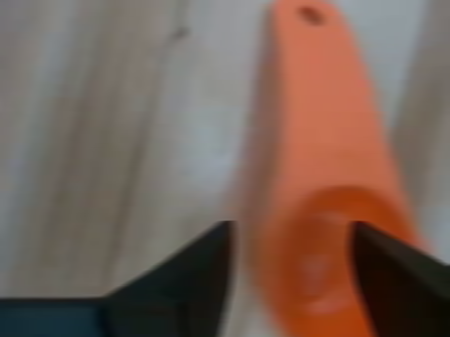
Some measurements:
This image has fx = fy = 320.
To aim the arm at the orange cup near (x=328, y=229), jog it 0.5 inches to the right and 0.0 inches up.
